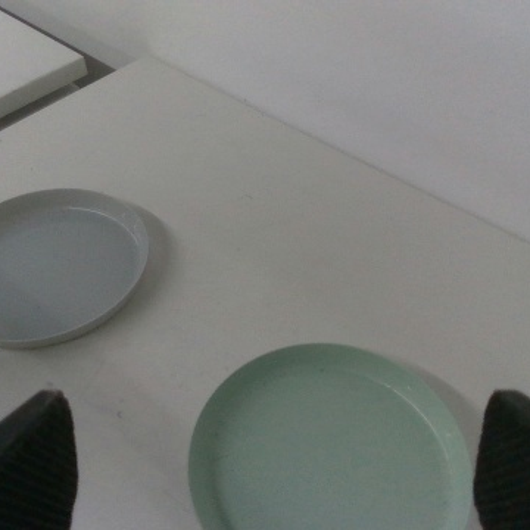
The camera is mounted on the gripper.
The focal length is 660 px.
Question: How far to go forward till I'm level with the pale mint green bowl at x=327, y=449?
Answer: 30.5 centimetres

Question: With respect to the gripper, is the pale mint green bowl at x=327, y=449 located on the left or on the right?
Answer: right

Question: Which way, up or down in its own camera frame, should the end effector shift to point directly at the pale mint green bowl at x=327, y=449?
Answer: down

